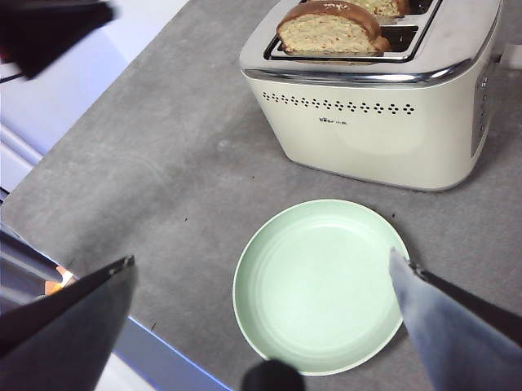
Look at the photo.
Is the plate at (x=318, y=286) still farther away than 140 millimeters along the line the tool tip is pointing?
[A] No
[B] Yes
B

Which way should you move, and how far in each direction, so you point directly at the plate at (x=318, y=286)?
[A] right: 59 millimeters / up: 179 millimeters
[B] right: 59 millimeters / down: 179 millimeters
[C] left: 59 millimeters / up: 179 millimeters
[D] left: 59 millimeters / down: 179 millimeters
B

